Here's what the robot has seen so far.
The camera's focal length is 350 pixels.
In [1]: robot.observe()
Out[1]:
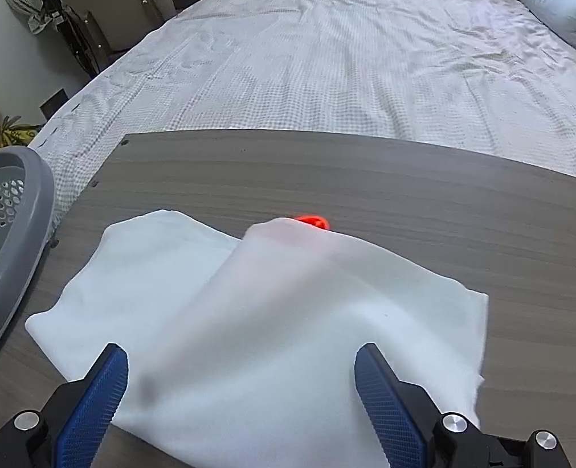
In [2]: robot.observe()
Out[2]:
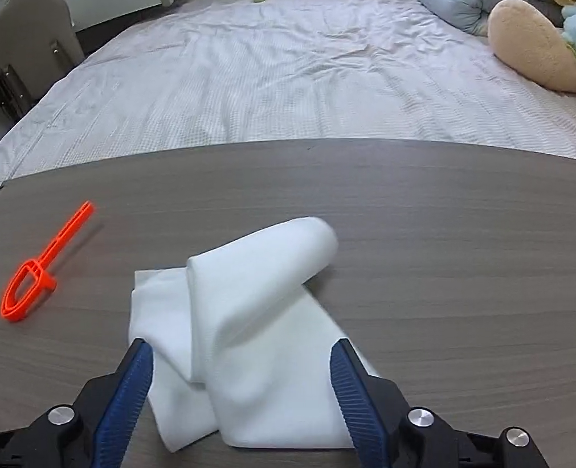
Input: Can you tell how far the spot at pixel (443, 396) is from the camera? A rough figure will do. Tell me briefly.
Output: About 13 cm from the camera.
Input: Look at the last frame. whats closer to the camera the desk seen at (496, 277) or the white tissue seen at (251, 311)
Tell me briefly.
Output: It looks like the white tissue is nearer.
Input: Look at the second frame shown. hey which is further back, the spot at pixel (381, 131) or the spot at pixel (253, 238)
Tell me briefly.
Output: The spot at pixel (381, 131) is more distant.
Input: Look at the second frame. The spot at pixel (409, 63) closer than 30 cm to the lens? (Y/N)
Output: N
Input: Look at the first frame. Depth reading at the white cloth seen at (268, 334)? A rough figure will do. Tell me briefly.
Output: About 14 cm.
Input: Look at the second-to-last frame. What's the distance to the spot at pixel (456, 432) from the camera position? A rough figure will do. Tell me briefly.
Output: Approximately 7 cm.
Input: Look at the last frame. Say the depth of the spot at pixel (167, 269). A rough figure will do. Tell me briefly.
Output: Depth: 19 cm.
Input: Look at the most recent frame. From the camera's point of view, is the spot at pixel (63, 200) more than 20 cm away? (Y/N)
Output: Y
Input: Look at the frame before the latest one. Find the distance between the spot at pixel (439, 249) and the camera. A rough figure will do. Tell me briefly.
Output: Depth: 16 cm.
